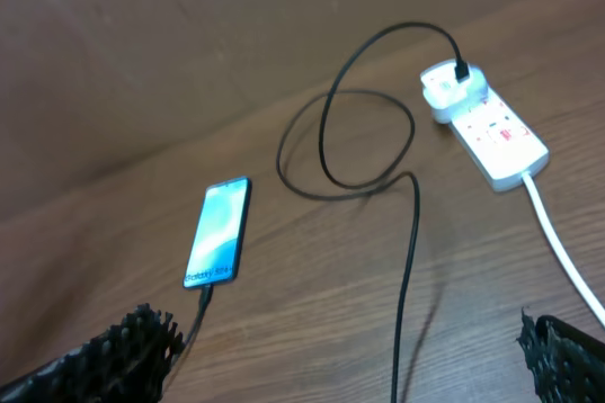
end effector lateral offset to the phone at <214, 258> (meters; use signs: + is right) = -0.18
the phone at <214, 258> depth along approach from the gripper tips (meters) = 0.31
